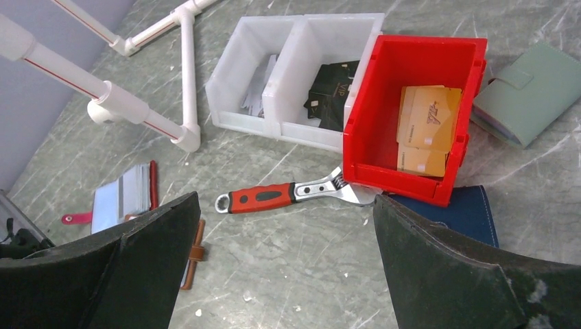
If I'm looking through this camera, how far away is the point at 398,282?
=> 11.1 centimetres
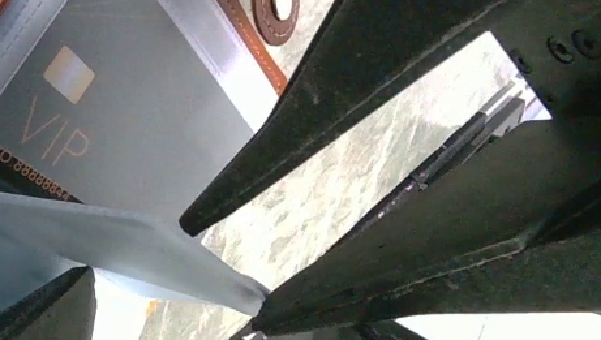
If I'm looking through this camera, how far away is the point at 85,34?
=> 12.5 centimetres
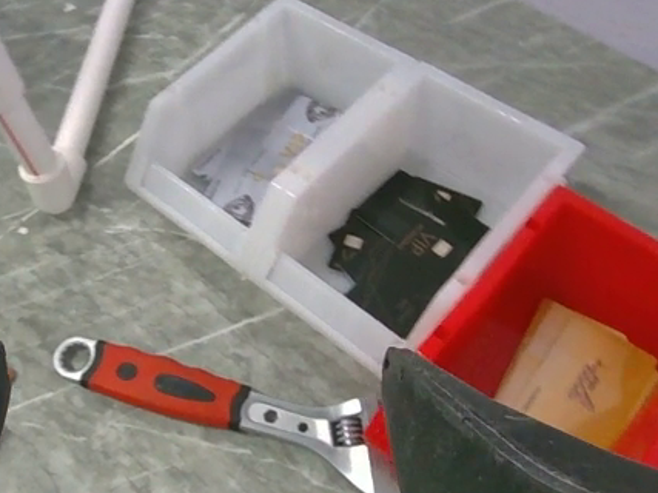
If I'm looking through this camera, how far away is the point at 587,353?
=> 43.8 centimetres
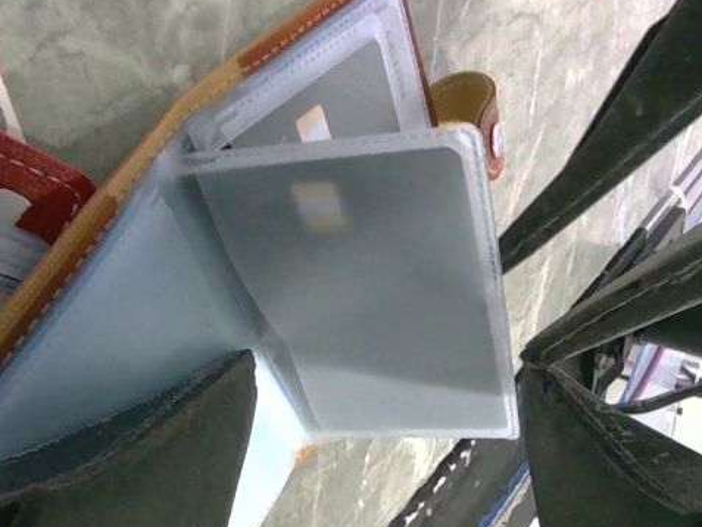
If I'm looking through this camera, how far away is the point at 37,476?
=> 8.0 centimetres
